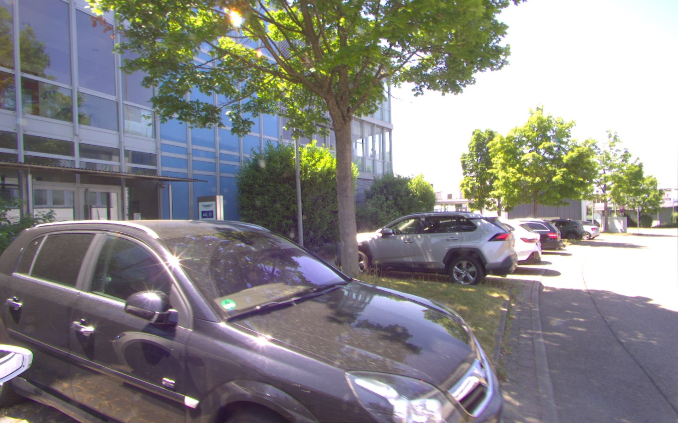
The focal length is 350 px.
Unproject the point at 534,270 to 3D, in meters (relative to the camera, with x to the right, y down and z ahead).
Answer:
(5.79, 1.51, 10.28)

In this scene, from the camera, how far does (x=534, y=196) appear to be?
73.2 ft

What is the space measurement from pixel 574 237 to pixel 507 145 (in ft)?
26.5

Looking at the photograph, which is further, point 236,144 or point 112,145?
point 236,144

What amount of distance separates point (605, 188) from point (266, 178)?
1432 inches

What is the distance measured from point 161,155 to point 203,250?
1094 centimetres

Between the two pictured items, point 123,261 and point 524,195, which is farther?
point 524,195

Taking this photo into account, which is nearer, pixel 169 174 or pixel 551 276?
pixel 551 276

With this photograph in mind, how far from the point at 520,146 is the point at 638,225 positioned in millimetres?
45806

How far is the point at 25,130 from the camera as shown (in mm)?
8486

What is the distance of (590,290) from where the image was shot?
25.6 feet

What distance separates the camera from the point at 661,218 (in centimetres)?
5469

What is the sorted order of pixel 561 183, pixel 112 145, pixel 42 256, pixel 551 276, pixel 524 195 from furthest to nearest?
pixel 524 195 → pixel 561 183 → pixel 112 145 → pixel 551 276 → pixel 42 256

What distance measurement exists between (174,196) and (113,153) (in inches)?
88.6

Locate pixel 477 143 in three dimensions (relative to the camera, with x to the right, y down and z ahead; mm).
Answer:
(10839, -5612, 27175)

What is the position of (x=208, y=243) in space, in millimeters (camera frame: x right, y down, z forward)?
(-952, 177, 2517)

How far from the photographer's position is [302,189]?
11595 millimetres

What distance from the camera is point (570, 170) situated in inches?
835

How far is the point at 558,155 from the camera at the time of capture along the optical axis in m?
21.0

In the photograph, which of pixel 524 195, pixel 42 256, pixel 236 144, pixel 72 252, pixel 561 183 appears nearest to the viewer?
pixel 72 252

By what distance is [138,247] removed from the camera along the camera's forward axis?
7.64ft

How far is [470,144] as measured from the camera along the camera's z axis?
2828 centimetres

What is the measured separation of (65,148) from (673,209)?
247ft
